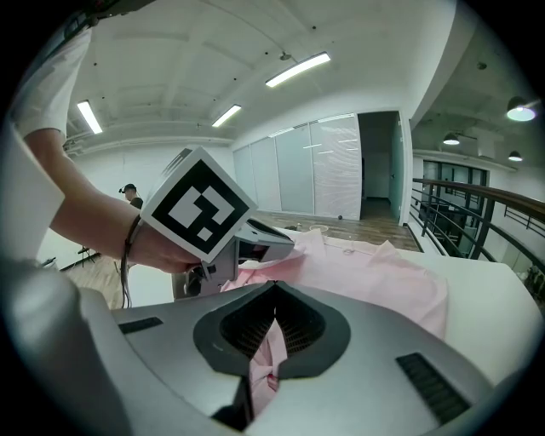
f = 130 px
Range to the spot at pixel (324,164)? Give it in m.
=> The depth is 2.889 metres.
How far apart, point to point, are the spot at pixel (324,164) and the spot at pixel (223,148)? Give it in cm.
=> Roughly 398.5 centimetres.
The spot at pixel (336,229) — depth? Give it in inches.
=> About 94.9 inches.
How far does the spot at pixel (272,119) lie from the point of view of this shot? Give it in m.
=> Its depth is about 3.317 metres.
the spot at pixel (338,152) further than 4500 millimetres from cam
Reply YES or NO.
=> NO.
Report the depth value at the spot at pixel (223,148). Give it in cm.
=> It's roughly 461.8 centimetres from the lens.
